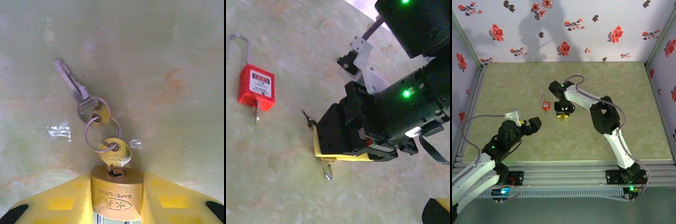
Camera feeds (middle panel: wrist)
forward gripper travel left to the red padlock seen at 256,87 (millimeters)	185
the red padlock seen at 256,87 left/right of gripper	left
